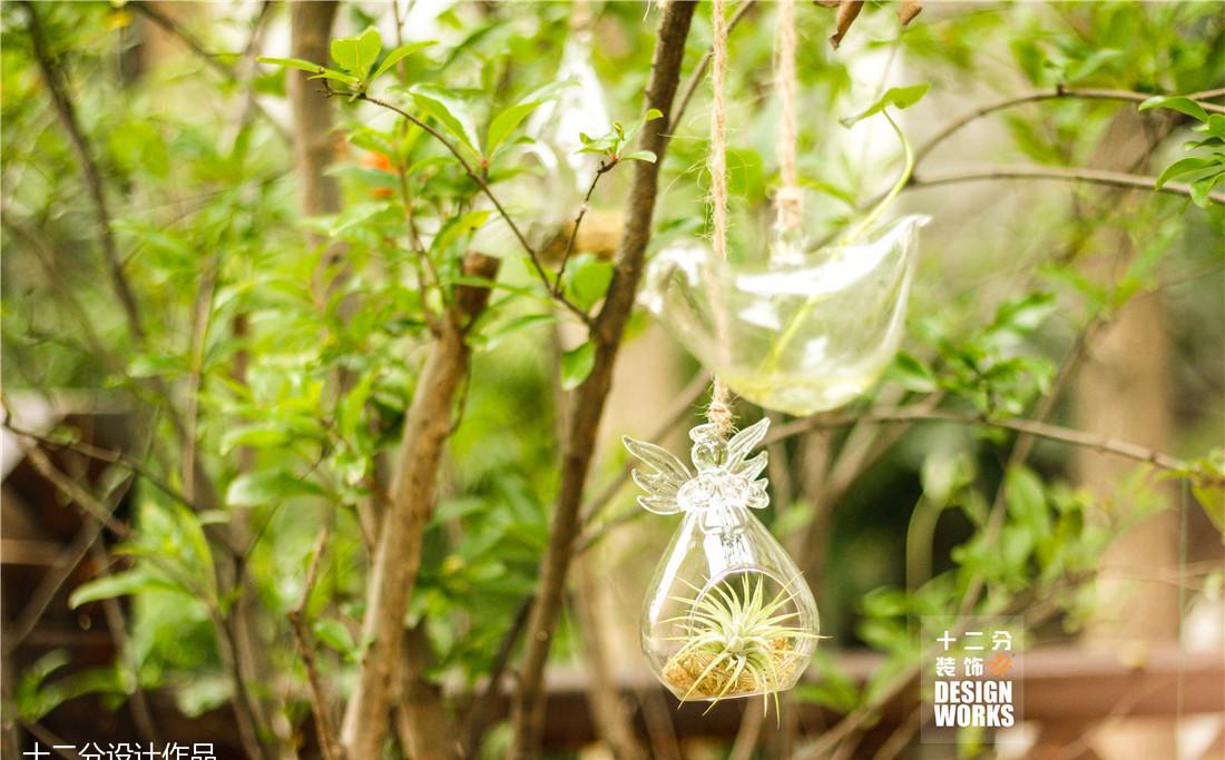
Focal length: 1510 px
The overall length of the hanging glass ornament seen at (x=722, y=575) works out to 12.9cm.
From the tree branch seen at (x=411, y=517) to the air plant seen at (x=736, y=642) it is 25.1cm.
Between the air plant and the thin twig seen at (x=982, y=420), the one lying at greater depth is the thin twig.
